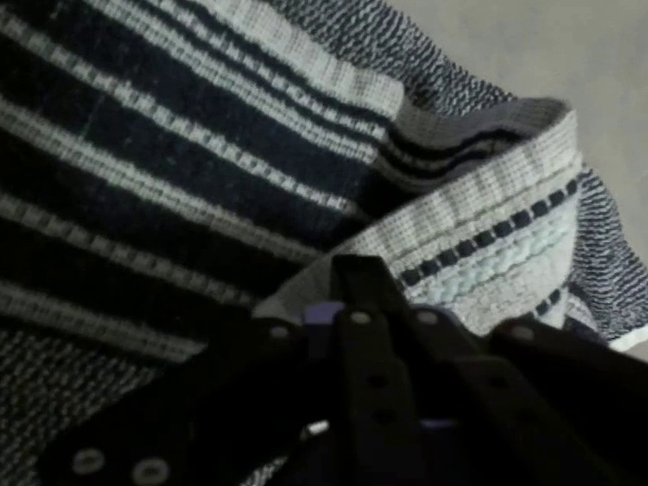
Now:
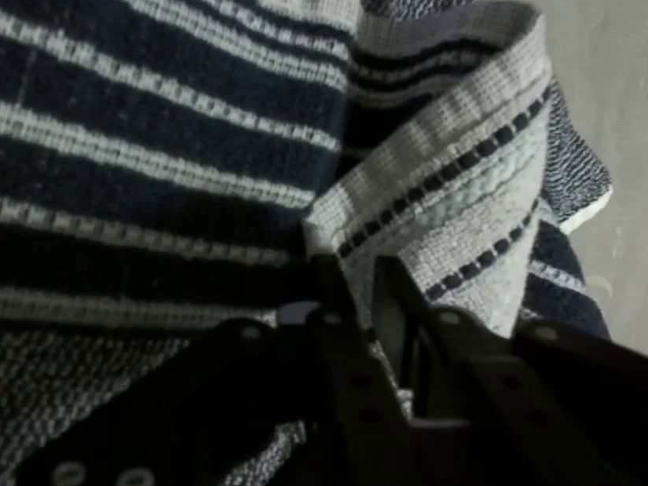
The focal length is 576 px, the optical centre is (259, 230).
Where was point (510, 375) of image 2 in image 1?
on the gripper
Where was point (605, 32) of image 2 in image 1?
out of view
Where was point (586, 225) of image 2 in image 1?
hidden
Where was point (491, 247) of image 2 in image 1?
hidden
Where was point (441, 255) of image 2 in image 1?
hidden
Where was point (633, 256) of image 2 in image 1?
out of view
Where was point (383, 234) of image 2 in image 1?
hidden
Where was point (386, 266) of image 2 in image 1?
moved
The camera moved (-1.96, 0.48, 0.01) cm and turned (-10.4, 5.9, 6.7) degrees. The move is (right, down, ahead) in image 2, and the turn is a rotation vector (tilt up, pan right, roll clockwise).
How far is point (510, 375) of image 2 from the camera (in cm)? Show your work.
Match in image 1: it moves with the camera, so can't triangulate
Estimated depth ≈ 9.9 cm
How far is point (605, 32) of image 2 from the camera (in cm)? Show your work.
Match in image 1: out of view, so can't triangulate
Estimated depth ≈ 35.6 cm
